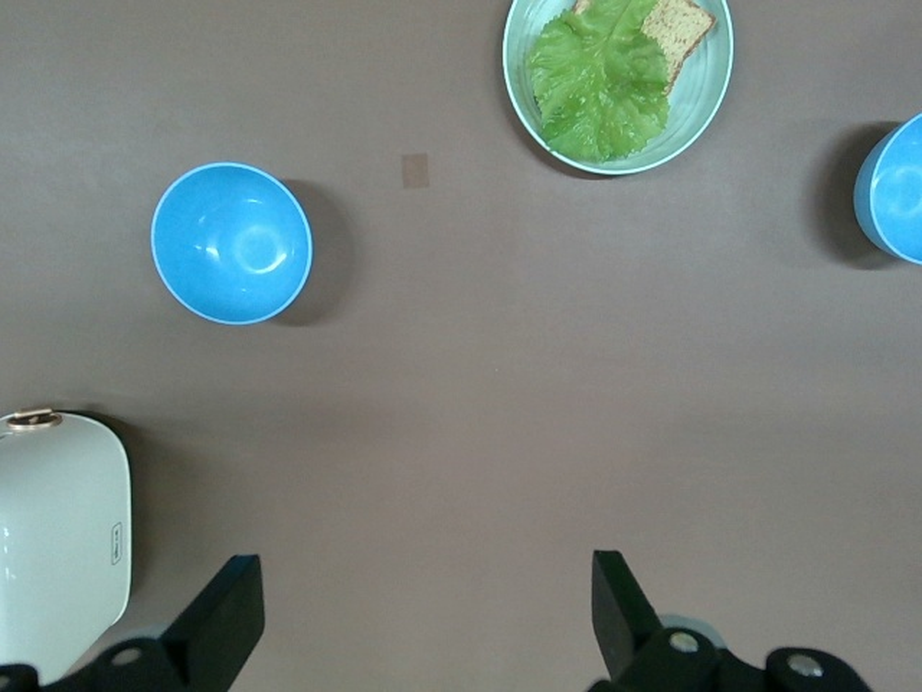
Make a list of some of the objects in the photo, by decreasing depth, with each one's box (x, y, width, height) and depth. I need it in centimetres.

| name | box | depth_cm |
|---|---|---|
| blue bowl | [151, 163, 162, 161] | 51.2 |
| blue bowl | [854, 114, 68, 150] | 50.8 |
| light green plate | [503, 0, 230, 176] | 49.2 |
| green lettuce leaf | [529, 0, 139, 163] | 46.9 |
| white toaster | [0, 409, 131, 276] | 45.5 |

